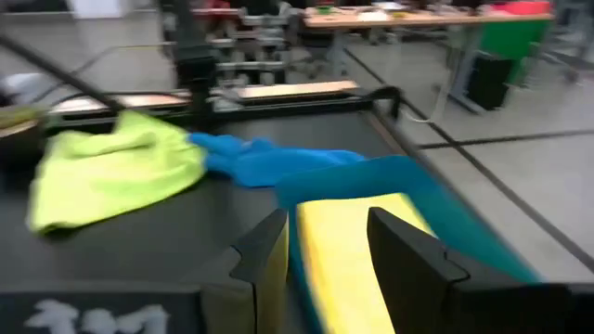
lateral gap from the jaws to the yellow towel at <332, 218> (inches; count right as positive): 1.2
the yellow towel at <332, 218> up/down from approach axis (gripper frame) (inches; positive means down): 5.0
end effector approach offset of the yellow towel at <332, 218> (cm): 22.4
